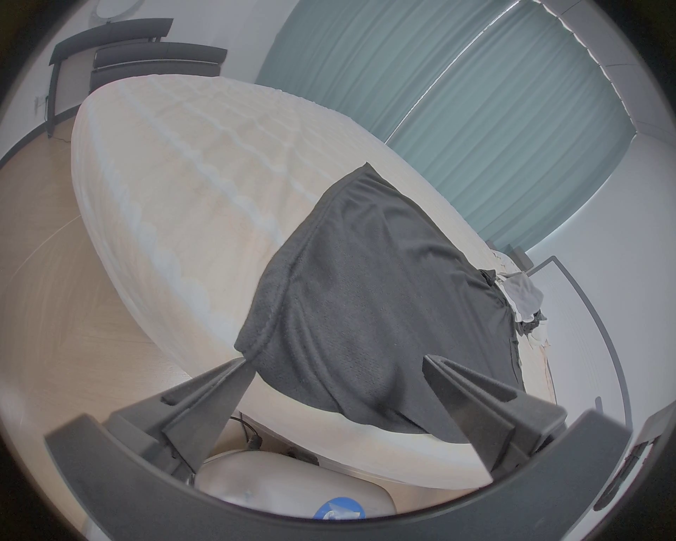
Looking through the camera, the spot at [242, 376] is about 0.079 m away.
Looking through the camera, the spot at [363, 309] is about 0.141 m away.
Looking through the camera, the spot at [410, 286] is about 0.189 m away.
